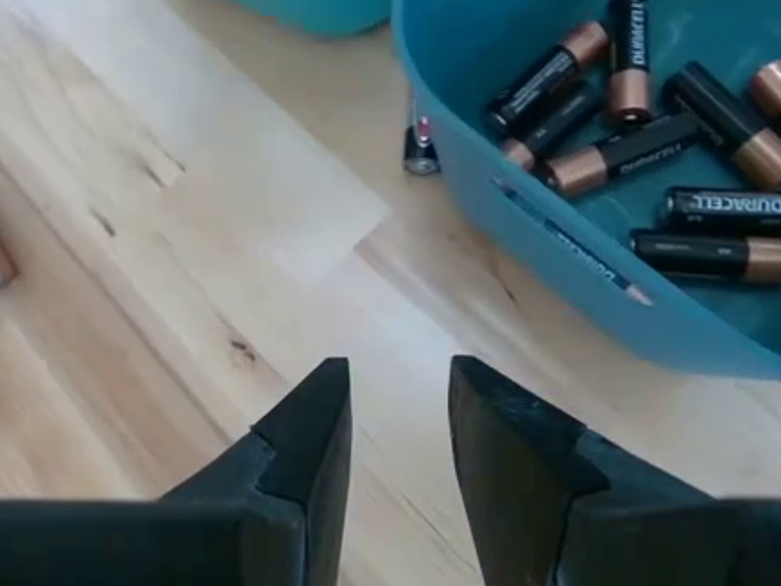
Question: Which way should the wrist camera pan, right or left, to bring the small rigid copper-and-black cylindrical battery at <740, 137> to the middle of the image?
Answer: right

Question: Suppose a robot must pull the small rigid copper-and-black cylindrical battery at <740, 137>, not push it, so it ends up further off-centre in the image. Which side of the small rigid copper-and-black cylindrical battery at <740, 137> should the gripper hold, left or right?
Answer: right

